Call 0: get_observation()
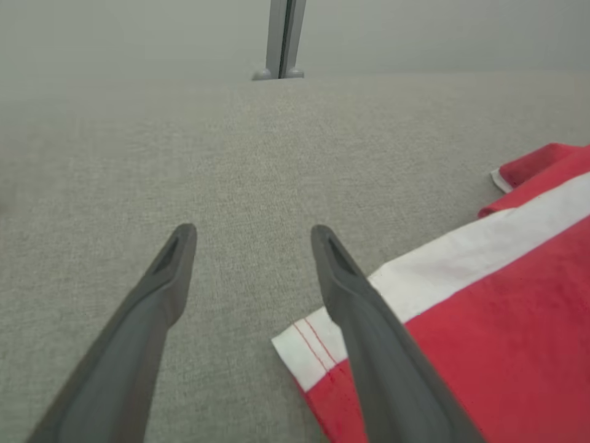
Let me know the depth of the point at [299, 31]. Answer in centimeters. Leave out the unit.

55.8

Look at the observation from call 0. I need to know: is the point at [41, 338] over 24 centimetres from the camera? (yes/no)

No.

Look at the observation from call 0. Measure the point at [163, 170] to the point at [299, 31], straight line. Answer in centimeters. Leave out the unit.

49.0

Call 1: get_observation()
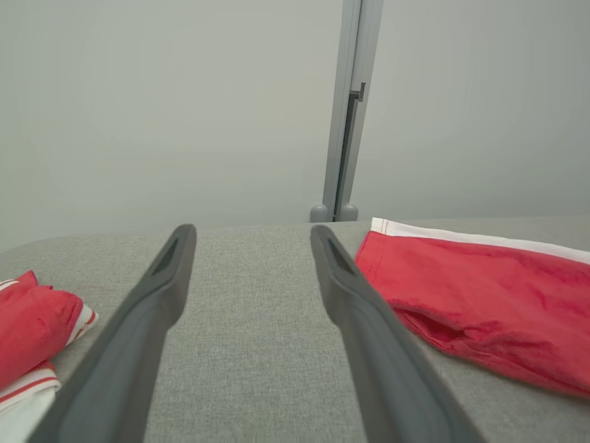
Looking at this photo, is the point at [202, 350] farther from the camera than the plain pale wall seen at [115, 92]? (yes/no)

No.

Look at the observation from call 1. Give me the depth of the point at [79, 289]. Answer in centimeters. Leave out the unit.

26.3

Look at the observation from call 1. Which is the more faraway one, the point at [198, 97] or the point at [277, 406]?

point at [198, 97]

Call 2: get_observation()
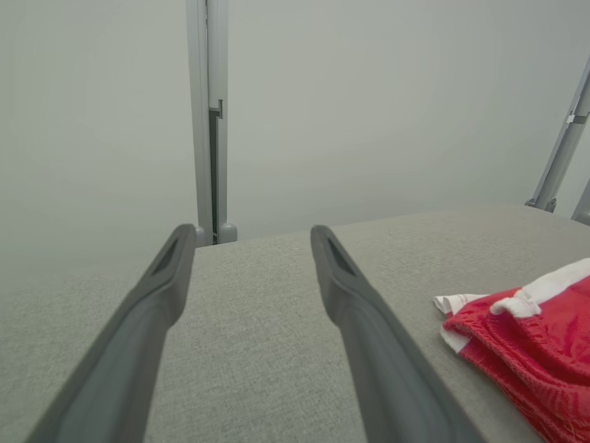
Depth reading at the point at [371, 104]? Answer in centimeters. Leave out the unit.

66.8

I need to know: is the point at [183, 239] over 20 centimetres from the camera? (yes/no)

No.

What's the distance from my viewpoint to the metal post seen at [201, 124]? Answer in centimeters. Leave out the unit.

54.1

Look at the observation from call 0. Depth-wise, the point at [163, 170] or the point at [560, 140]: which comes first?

point at [163, 170]

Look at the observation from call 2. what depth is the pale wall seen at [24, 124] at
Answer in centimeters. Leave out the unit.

41.8

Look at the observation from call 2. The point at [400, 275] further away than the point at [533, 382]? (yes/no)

Yes.

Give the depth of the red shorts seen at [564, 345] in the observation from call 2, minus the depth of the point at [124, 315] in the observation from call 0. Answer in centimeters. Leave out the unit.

14.1

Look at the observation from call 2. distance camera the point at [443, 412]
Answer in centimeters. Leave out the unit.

5.5

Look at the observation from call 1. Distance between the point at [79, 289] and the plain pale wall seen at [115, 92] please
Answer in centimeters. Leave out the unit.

42.2

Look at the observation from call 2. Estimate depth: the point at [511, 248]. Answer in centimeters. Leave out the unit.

39.4

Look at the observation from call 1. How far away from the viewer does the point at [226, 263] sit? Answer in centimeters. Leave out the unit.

30.7

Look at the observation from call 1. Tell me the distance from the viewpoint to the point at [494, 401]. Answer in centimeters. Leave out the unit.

19.5

